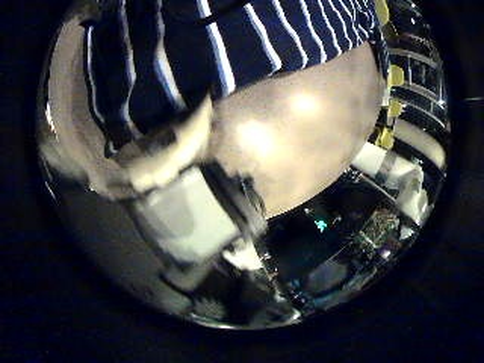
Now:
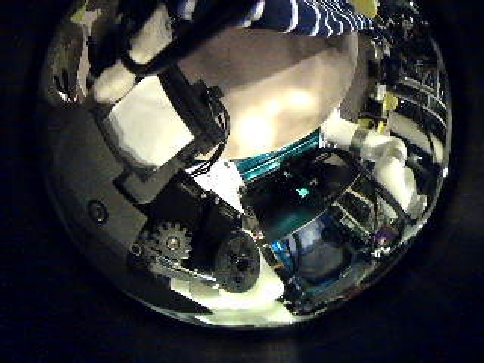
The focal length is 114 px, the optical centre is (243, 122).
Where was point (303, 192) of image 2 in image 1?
[321, 225]
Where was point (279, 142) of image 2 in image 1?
[313, 193]
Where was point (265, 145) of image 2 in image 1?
[297, 201]
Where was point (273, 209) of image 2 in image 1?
[288, 246]
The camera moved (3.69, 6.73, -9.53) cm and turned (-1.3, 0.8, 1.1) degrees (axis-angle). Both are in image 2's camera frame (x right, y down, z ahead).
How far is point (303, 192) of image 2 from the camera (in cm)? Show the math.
In image 1: (321, 225)
Lens distortion: too large to triangulate
Estimated depth ≈ 32.0 cm
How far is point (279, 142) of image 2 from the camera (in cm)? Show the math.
In image 1: (313, 193)
Lens distortion: too large to triangulate
Estimated depth ≈ 25.3 cm
